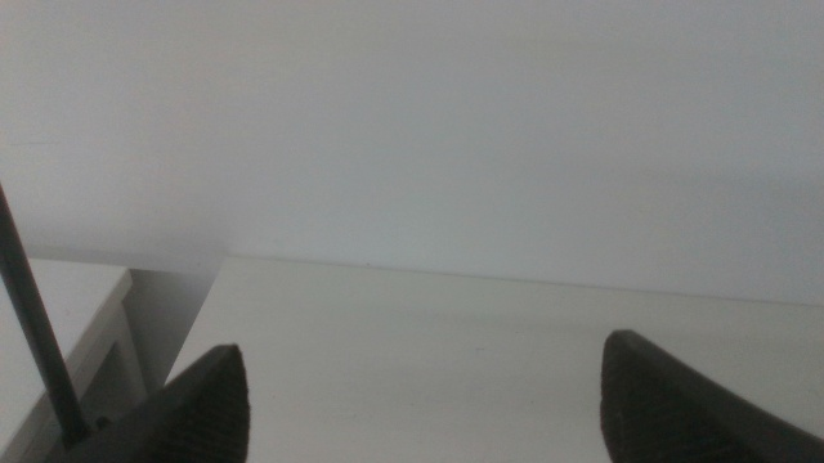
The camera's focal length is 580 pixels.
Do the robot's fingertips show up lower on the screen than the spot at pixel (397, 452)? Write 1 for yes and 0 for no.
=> 0.
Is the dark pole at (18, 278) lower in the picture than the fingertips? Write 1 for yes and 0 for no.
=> 0.
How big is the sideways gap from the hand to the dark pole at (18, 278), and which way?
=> 290 millimeters to the left, more or less.
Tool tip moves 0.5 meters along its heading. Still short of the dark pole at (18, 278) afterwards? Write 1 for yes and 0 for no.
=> 0
